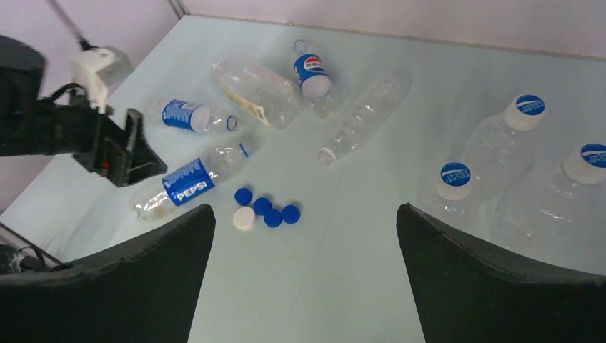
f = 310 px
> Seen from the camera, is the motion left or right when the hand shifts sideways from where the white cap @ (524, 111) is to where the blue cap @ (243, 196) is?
Left
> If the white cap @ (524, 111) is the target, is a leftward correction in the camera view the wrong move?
Yes
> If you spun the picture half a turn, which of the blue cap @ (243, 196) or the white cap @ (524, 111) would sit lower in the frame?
The white cap
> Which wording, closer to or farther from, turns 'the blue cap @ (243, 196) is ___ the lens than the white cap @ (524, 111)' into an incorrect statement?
Closer to
